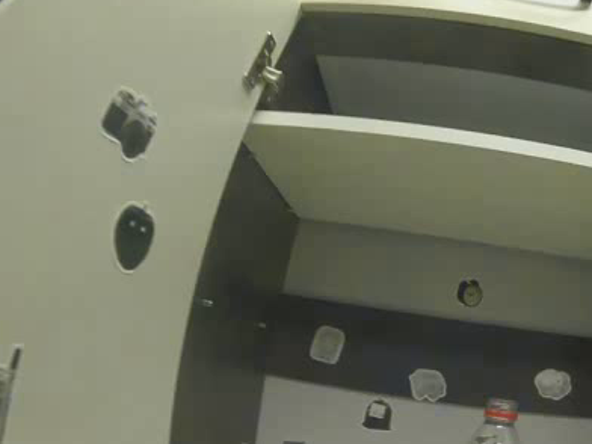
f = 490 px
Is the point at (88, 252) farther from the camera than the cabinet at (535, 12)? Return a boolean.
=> False
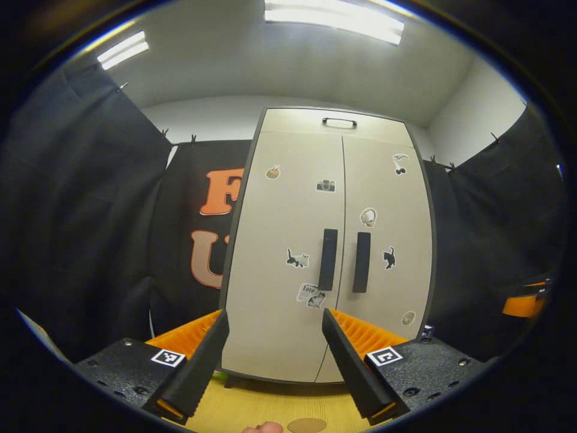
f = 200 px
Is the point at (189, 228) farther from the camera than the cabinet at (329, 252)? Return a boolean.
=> True
